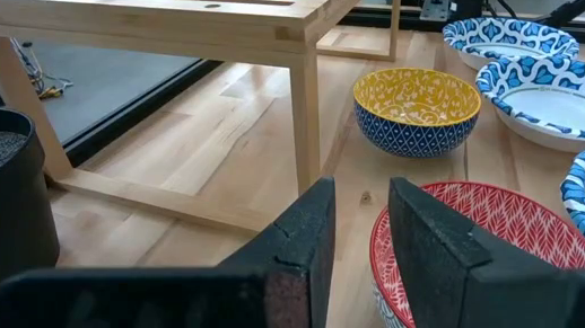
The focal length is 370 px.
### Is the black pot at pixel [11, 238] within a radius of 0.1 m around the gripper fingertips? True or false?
false

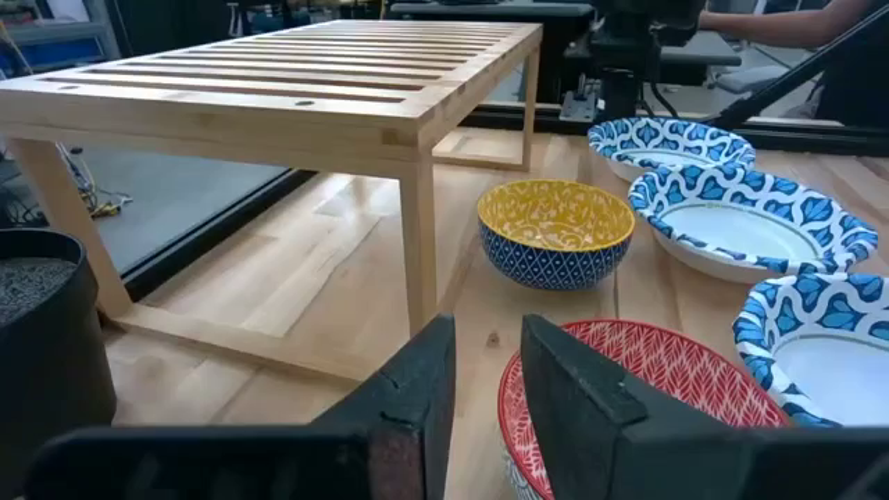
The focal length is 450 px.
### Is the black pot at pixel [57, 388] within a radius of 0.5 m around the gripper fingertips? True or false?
true

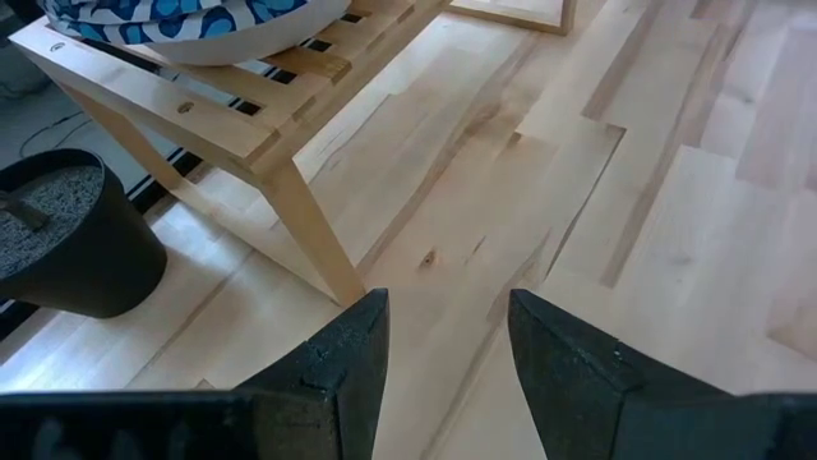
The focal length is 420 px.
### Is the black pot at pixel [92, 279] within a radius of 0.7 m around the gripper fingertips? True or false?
true

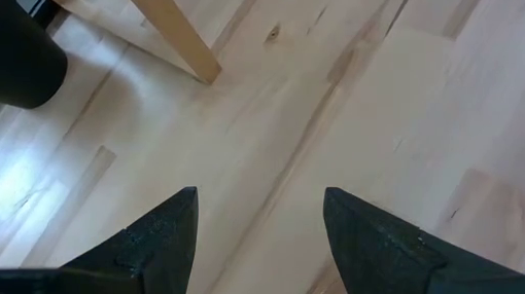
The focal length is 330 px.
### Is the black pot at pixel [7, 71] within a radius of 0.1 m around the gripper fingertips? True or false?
false

